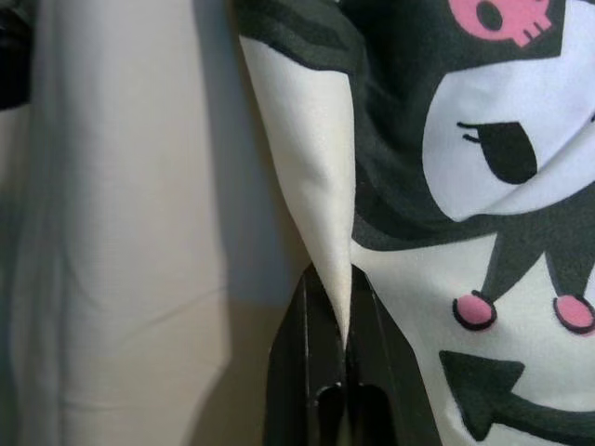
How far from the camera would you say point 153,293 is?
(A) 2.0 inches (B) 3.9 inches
B
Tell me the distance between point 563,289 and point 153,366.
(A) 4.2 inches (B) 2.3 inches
A
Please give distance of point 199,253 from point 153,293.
0.6 inches.
